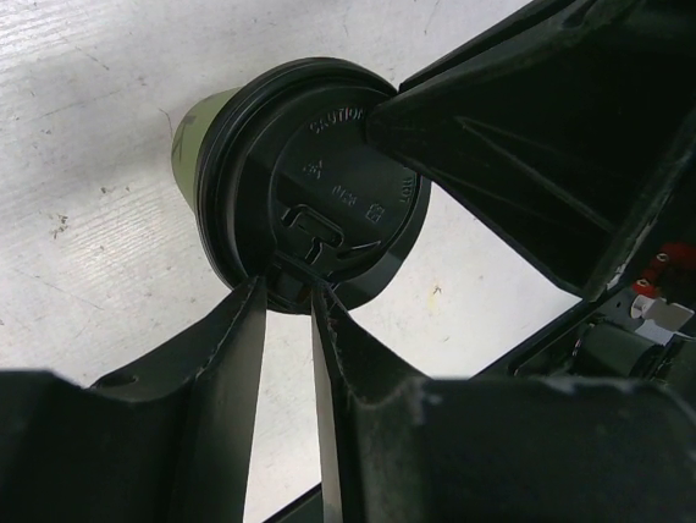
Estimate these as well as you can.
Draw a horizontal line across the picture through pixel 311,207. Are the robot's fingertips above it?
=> No.
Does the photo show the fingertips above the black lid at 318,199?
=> No.
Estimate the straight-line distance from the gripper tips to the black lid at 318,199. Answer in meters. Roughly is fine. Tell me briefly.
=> Looks like 0.03 metres.
